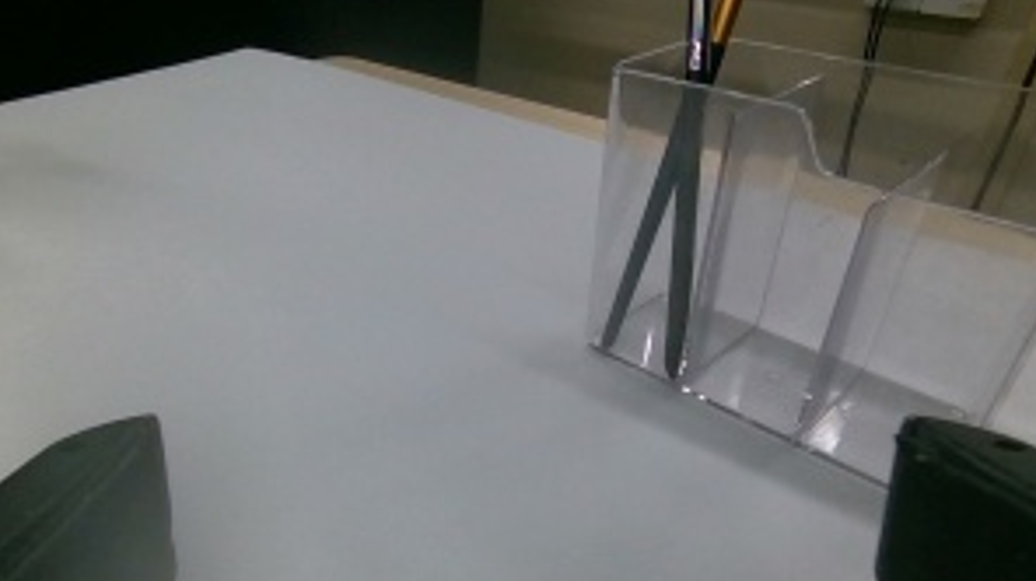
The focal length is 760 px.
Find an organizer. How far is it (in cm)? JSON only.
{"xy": [894, 327], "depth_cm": 19.7}
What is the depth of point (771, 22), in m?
1.357
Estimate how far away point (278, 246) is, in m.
0.353
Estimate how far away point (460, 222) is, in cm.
37.4
